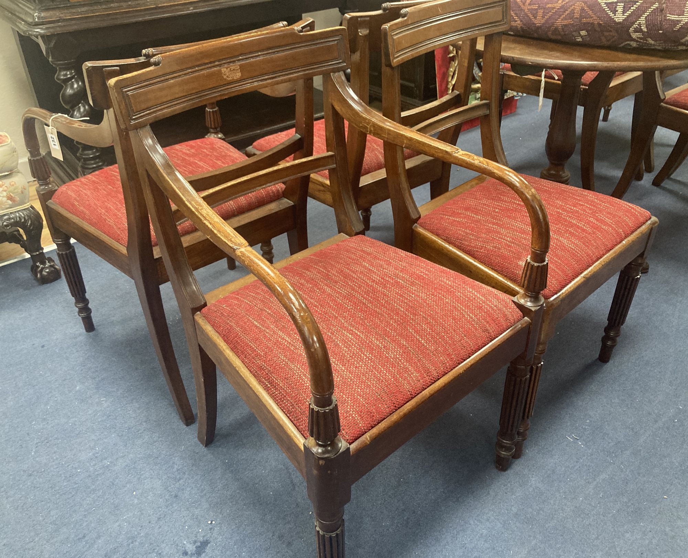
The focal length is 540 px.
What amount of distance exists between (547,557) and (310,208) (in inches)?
67.4

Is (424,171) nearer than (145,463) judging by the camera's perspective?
No

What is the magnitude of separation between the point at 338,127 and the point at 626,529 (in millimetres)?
1113

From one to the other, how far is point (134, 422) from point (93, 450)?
120 millimetres

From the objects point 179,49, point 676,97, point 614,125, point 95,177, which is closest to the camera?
point 179,49

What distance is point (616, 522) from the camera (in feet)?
4.01

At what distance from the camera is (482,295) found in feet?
3.60

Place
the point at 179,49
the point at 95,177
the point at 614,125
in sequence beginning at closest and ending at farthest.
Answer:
the point at 179,49, the point at 95,177, the point at 614,125

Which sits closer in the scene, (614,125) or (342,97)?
(342,97)

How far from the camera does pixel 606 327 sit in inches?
62.2

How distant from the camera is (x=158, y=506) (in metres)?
1.28

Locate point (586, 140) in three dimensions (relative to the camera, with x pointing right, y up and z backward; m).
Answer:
(0.94, 0.53, -2.11)

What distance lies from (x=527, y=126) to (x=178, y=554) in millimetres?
2867

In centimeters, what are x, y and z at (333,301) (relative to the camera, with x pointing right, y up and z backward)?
(-2, -4, -107)

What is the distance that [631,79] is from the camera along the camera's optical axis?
2.22 meters

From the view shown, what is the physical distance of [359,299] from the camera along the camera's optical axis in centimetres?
107

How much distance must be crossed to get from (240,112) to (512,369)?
236 centimetres

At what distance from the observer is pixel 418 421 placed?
0.95m

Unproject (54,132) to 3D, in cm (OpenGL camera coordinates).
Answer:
(-74, 38, -139)

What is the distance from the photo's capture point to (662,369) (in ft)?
5.29

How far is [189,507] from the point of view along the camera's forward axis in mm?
1278

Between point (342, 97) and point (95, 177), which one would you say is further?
point (95, 177)

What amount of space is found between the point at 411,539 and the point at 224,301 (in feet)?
2.19
